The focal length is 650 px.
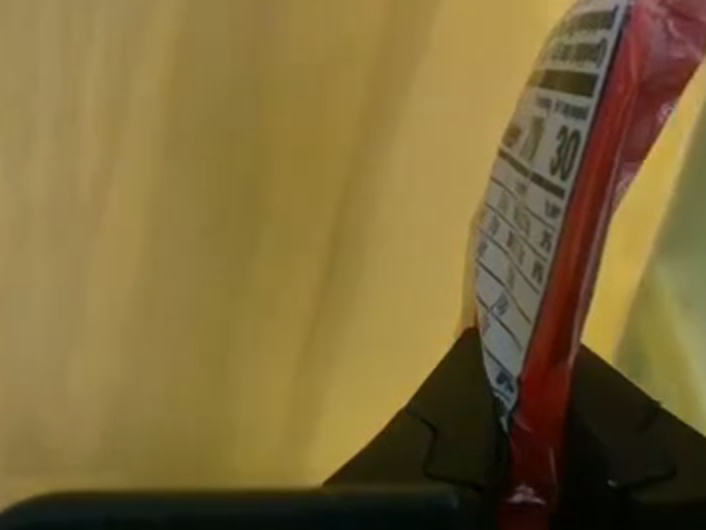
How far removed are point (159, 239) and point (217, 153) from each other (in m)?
0.025

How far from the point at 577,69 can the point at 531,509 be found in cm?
5.1

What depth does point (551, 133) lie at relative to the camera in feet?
0.247

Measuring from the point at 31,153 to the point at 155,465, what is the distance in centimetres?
8.8

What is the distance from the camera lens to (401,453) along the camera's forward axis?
64 millimetres

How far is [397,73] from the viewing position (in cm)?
18.0

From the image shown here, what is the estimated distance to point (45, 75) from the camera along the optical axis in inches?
5.77

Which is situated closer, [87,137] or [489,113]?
[87,137]

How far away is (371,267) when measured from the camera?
197mm

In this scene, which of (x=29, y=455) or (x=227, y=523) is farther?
(x=29, y=455)

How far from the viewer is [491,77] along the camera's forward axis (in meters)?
0.192

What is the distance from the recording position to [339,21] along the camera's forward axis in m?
0.169

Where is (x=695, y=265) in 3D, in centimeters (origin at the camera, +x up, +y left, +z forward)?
(0.0, -12.8, 22.7)

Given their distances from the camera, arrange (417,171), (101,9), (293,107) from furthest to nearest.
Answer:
(417,171) > (293,107) > (101,9)

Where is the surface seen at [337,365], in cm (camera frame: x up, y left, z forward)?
(-3.1, 0.4, 20.4)

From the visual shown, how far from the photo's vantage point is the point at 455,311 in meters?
0.216

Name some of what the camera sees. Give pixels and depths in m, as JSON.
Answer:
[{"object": "red food packet", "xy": [583, 173], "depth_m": 0.066}]

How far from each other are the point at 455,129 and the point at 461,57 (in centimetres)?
2.1
